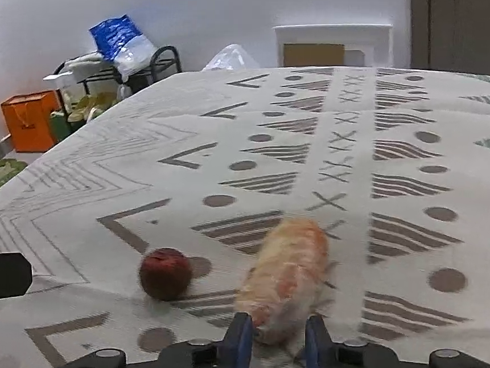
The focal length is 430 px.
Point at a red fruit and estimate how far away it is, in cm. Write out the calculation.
Pixel: (167, 272)
Opposite edges: (141, 261), (188, 285)
Apparent span = sqrt((188 - 141)**2 + (285 - 261)**2) = 53 px
Real span ~ 2.5 cm
Depth = focal length * real span / apparent span = 430 * 2.5 / 53 = 20.3 cm
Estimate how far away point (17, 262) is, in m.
0.144
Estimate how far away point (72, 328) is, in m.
0.185
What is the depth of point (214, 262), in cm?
21.3
